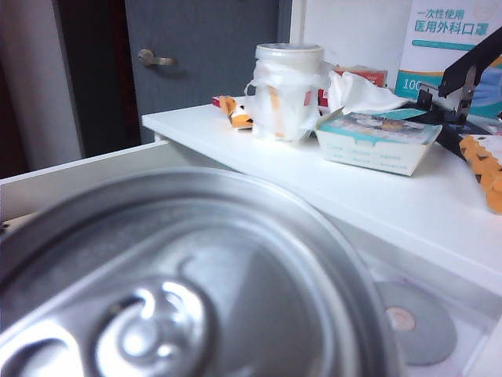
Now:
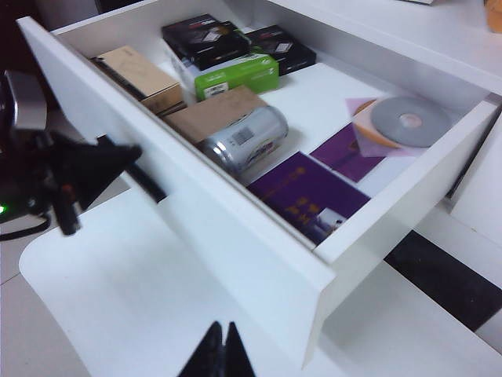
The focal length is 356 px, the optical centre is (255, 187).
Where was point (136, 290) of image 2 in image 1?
out of view
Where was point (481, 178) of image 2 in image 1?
out of view
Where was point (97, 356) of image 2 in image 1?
out of view
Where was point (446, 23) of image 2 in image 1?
[437, 201]
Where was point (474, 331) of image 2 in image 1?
out of view
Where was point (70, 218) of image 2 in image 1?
out of view
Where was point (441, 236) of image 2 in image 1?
out of view
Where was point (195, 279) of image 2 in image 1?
out of view
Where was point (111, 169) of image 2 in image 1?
out of view
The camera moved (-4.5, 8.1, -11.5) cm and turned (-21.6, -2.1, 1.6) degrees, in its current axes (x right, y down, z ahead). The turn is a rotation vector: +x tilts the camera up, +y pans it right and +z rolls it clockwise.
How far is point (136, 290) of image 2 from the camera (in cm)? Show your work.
Same point in image 1: out of view, so can't triangulate
Depth by eye ≈ 56.5 cm
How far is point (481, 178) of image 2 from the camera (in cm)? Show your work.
Same point in image 1: out of view, so can't triangulate
Depth by eye ≈ 44.5 cm
